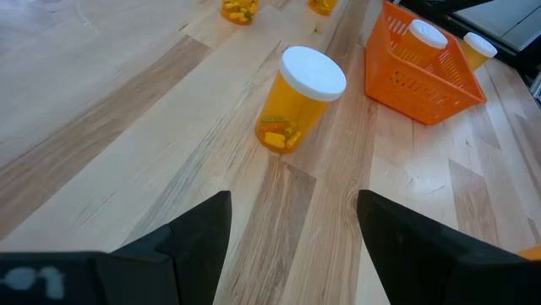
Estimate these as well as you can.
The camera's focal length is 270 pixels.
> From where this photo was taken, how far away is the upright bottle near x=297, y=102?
17.1 centimetres
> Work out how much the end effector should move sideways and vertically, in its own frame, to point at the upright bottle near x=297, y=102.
right: 0.5 centimetres / up: 2.8 centimetres
